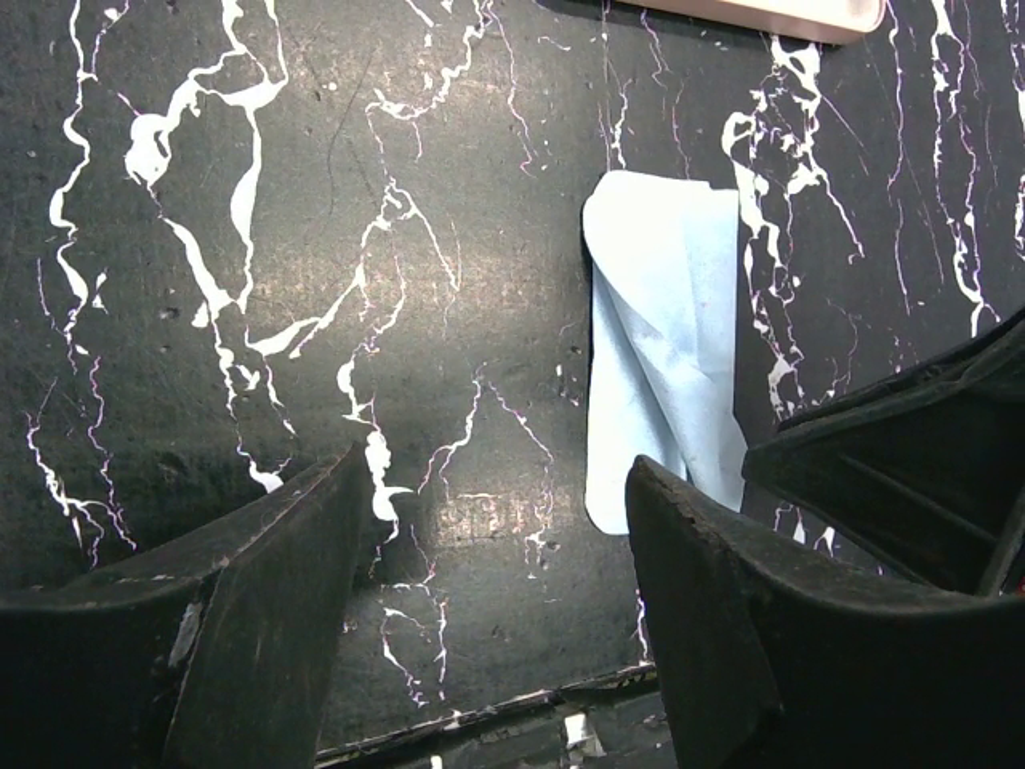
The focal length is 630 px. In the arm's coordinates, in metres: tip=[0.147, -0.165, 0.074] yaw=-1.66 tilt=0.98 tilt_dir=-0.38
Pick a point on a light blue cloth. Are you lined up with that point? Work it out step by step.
Light blue cloth: pixel (660, 236)
Going straight down, the gripper lands at: (423, 454)
Gap right in the image ≈ 0.091 m
Gap up in the image ≈ 0.082 m
Image right, in the arm's axes = (cos(yaw), sin(yaw)) = (cos(-1.66), sin(-1.66)) = (-0.089, -0.996)
Image up, in the arm's axes = (-sin(yaw), cos(yaw)) = (0.996, -0.089)
Move = gap right × image right + gap up × image up = 0.091 × (-0.089, -0.996) + 0.082 × (0.996, -0.089) = (0.074, -0.098) m
Goal = tip + move = (0.147, -0.165) + (0.074, -0.098) = (0.221, -0.263) m
Length of the move = √(0.074² + (-0.098)²) = 0.123 m
Lined up (within 0.02 m)? 0.123 ≥ 0.02, so no
